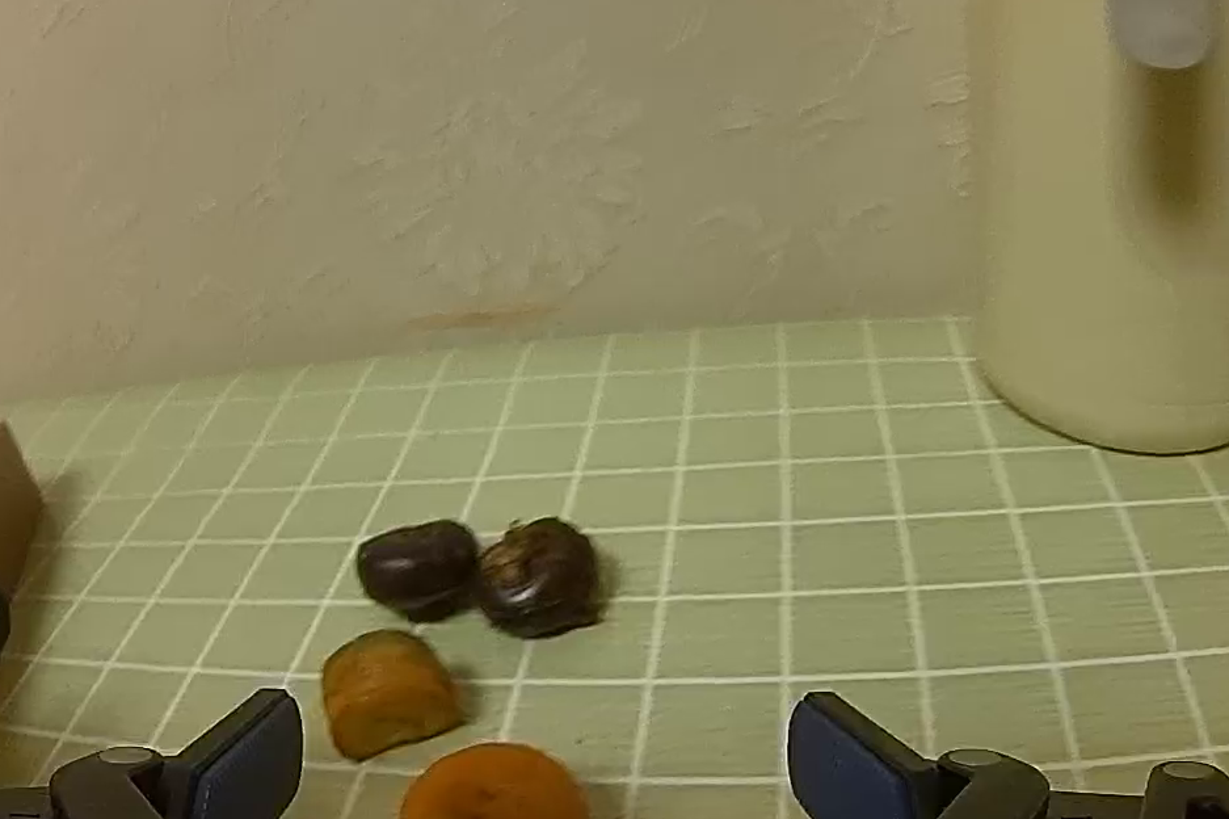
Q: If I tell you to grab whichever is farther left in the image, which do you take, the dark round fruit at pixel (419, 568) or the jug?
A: the dark round fruit
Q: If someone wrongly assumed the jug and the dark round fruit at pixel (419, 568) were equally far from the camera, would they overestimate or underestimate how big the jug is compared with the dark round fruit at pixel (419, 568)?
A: overestimate
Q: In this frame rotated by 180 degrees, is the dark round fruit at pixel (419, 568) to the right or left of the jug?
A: right
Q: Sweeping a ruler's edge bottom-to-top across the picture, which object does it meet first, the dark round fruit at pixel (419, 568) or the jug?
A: the dark round fruit
